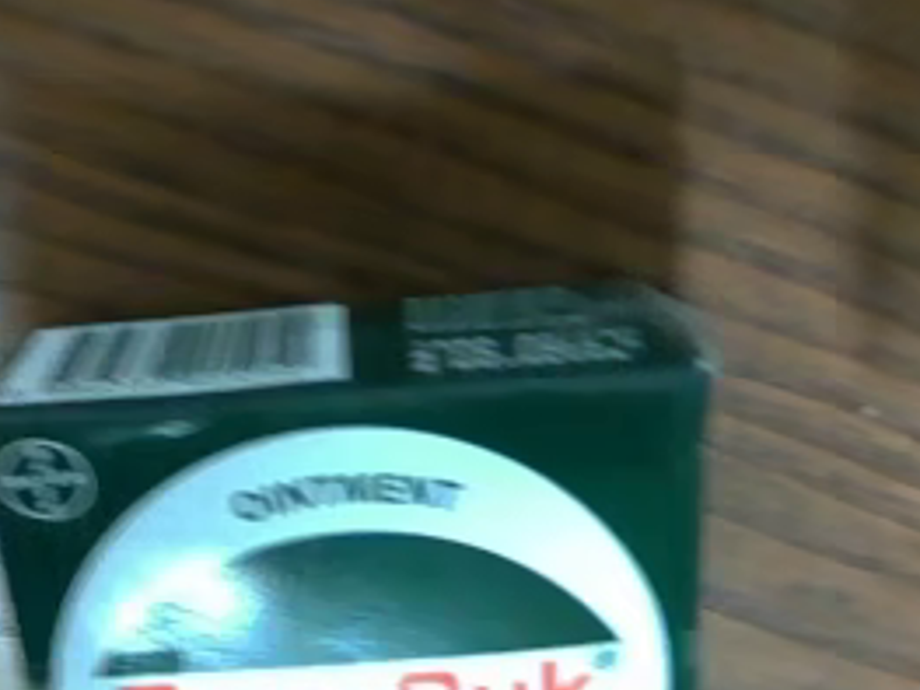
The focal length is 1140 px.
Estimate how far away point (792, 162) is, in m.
0.117
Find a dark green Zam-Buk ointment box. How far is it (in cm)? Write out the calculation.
Location: (344, 509)
Endpoints: (25, 657), (693, 595)
Size in pixels = √((693 − 25)² + (657 − 595)²) = 671 px
Real size ≈ 6.0 cm
Depth = focal length × real size ÷ size in pixels = 1140 × 6.0 ÷ 671 = 10.2 cm
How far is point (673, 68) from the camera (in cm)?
11.3
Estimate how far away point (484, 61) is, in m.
0.112
